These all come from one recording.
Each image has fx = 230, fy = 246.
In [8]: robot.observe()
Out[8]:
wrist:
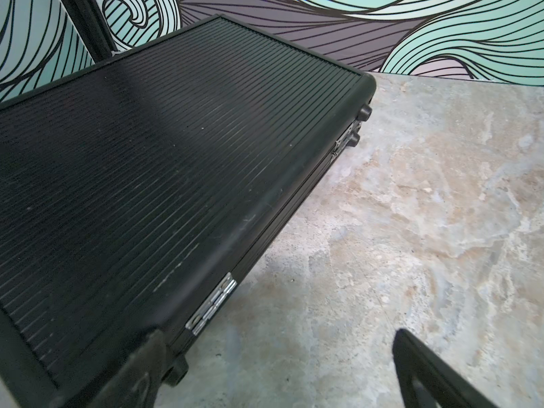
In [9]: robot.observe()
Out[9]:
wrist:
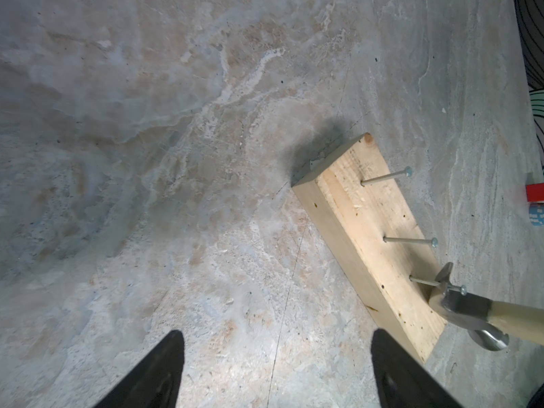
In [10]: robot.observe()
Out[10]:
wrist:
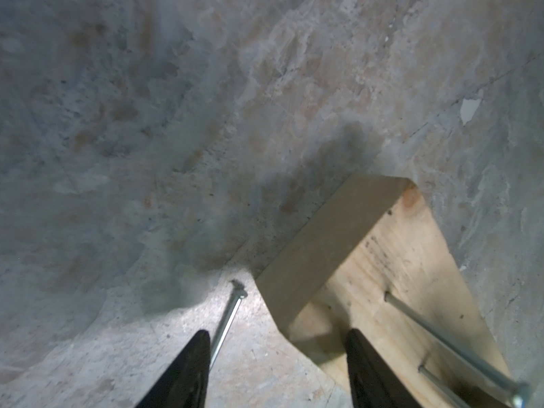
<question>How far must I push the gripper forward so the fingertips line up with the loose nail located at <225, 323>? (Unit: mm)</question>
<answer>About 18 mm.</answer>
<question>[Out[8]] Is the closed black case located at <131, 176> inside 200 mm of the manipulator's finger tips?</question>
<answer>Yes.</answer>
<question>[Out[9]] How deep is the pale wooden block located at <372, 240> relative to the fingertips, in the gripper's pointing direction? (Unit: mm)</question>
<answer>About 107 mm.</answer>
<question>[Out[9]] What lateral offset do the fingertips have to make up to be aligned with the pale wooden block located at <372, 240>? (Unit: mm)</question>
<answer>84 mm to the right.</answer>
